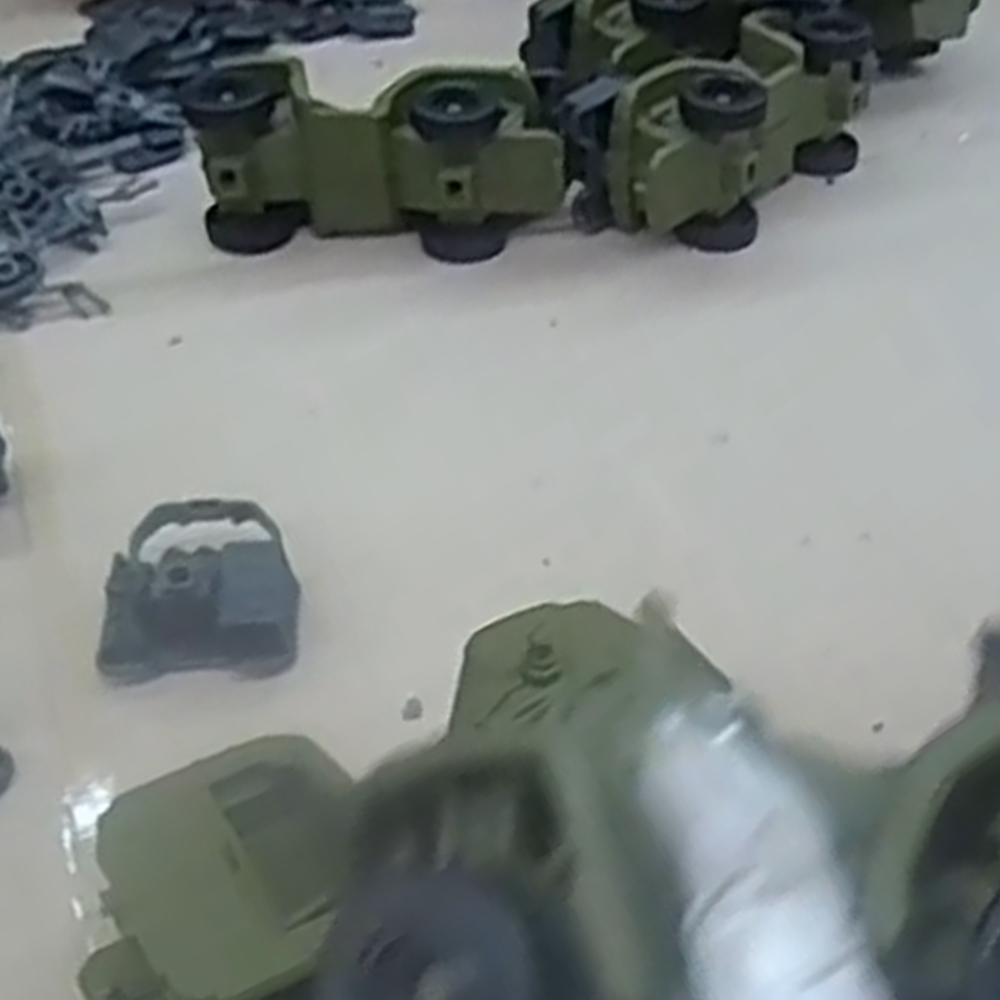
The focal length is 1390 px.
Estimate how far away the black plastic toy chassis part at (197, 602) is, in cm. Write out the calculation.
Edge pixels: (105, 591), (299, 591)
Physical span ≈ 7.2 cm
Span in the image = 299 - 105 = 194 px
Depth = focal length * physical span / span in the image = 1390 * 7.2 / 194 = 51.6 cm
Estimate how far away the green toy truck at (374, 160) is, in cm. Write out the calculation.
Edge pixels: (198, 147), (563, 160)
Physical span ≈ 18.7 cm
Span in the image = sqrt((563 - 198)^2 + (160 - 147)^2) = 365 px
Depth = focal length * physical span / span in the image = 1390 * 18.7 / 365 = 71.2 cm
